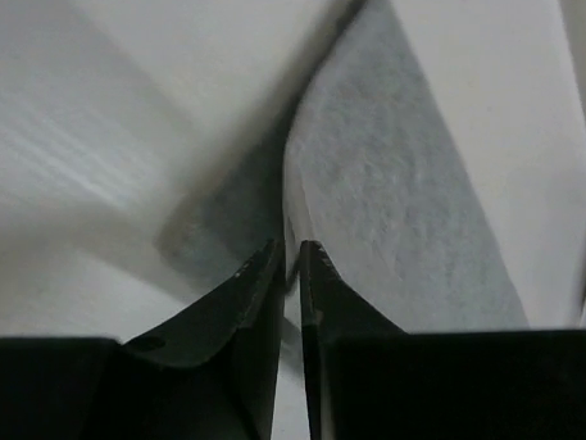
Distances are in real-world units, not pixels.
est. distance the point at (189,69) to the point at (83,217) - 6.5cm
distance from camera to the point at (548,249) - 55.7cm
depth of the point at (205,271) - 19.9cm
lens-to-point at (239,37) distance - 19.6cm
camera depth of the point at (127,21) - 16.2cm
